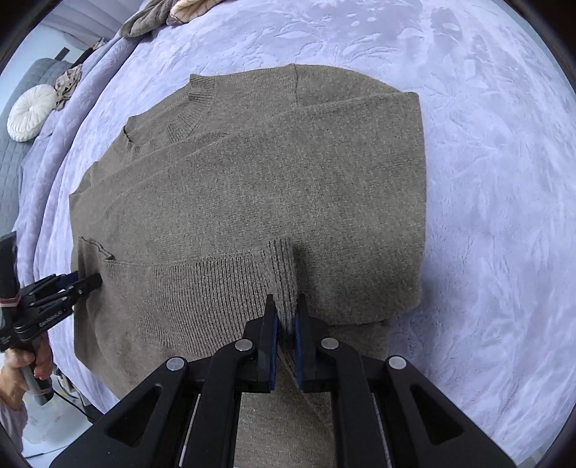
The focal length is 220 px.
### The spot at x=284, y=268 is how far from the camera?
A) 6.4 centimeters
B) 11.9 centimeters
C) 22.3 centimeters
B

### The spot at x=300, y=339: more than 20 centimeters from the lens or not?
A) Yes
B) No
B

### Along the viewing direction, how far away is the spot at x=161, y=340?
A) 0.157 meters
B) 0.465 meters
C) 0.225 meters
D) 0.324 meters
A

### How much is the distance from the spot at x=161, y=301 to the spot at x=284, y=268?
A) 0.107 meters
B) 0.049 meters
A

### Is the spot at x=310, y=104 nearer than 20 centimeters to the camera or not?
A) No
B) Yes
B

